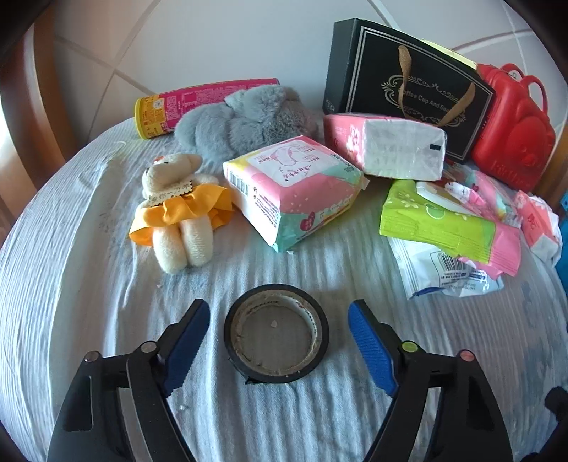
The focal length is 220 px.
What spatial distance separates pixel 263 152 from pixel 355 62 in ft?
0.64

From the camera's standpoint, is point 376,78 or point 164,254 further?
point 376,78

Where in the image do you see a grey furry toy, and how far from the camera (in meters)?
[249, 117], 0.183 meters

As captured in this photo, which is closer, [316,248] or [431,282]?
[431,282]

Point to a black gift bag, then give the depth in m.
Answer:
(401,85), 0.192 m

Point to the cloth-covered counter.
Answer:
(71,284)

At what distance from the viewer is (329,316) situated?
0.426 ft

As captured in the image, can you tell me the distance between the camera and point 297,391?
0.335 ft

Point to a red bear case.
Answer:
(511, 135)

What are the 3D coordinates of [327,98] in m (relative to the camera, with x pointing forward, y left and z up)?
(0.310, -0.080, 0.247)

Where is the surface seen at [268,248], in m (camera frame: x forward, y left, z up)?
(0.158, 0.008, -0.004)

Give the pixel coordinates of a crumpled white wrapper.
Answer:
[447,274]

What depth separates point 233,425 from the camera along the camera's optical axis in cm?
8.7

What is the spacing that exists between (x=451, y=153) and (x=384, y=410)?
40.6cm

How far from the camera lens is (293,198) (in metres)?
0.13

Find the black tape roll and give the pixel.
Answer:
(277, 343)

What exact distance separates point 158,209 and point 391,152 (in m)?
0.18

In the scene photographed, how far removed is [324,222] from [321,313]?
0.234 feet

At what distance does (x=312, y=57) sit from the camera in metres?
0.28

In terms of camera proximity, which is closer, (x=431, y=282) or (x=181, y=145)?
(x=431, y=282)

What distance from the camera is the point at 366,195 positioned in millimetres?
200

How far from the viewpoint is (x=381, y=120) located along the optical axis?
0.437ft

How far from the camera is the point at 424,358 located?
62 mm
